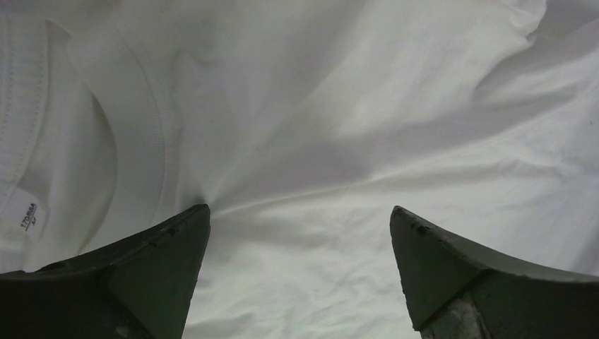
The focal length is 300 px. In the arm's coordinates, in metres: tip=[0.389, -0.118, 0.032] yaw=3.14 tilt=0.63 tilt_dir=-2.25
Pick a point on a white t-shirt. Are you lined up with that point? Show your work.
White t-shirt: pixel (304, 113)
Where the gripper would land, going straight down: (283, 196)
Error right in the image: about 0.012 m
Error up in the image: about 0.044 m
Image right, in the arm's axes = (cos(yaw), sin(yaw)) = (cos(3.14), sin(3.14)) = (-1.000, 0.002)
Image up, in the arm's axes = (-sin(yaw), cos(yaw)) = (-0.002, -1.000)
Move = error right * image right + error up * image up = 0.012 * (-1.000, 0.002) + 0.044 * (-0.002, -1.000) = (-0.012, -0.044) m
Target = tip + move = (0.389, -0.118) + (-0.012, -0.044) = (0.377, -0.162) m
Length of the move = sqrt((-0.012)^2 + (-0.044)^2) = 0.046 m
Lined up (within 0.02 m)? 0.046 >= 0.02, so no
